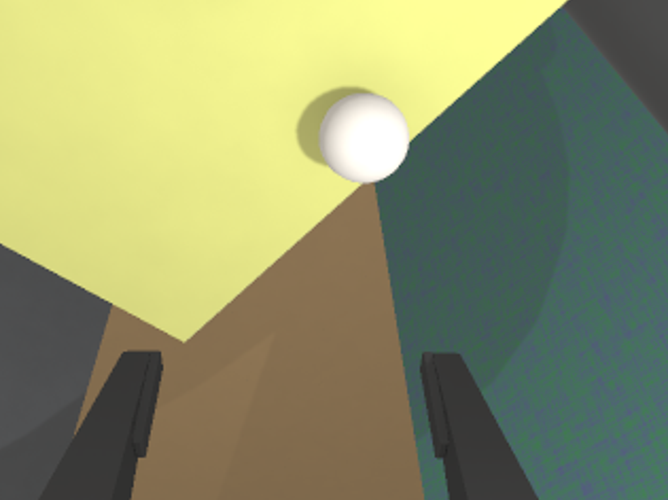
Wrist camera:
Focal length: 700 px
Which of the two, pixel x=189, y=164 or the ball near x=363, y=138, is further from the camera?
pixel x=189, y=164
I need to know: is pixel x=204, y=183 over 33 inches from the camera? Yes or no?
no
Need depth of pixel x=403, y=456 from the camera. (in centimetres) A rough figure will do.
approx. 225 centimetres
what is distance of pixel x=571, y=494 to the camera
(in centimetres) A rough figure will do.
approx. 61 centimetres
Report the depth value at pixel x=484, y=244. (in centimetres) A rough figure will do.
approx. 86 centimetres
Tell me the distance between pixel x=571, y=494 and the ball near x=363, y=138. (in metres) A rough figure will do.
approx. 0.38 metres
